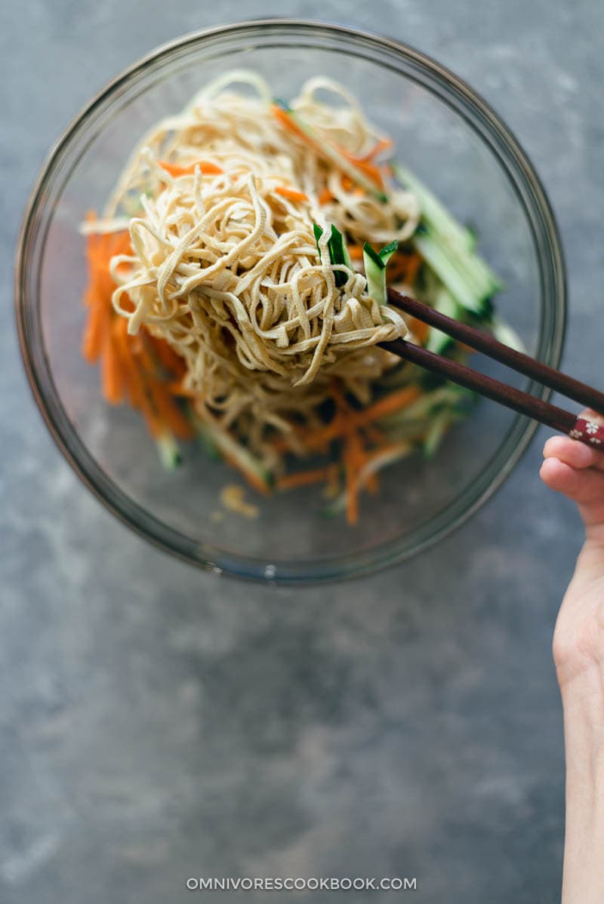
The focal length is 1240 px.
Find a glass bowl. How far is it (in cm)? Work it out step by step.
Pixel: (437, 159)
Endpoints: (174, 552), (401, 46)
Span in pixels = √((401 − 174)² + (552 − 46)²) = 555 px
Actual span ≈ 25.6 cm
Depth = focal length × actual span ÷ span in pixels = 1240 × 25.6 ÷ 555 = 57.2 cm
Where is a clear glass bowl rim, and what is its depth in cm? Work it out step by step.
Pixel: (548, 289)
Endpoints: (127, 524), (462, 81)
Span in pixels = √((462 − 127)² + (524 − 81)²) = 555 px
Actual span ≈ 25.0 cm
Depth = focal length × actual span ÷ span in pixels = 1240 × 25.0 ÷ 555 = 55.9 cm
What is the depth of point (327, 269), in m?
0.472
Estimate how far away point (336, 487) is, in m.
0.580
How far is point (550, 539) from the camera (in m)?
0.607
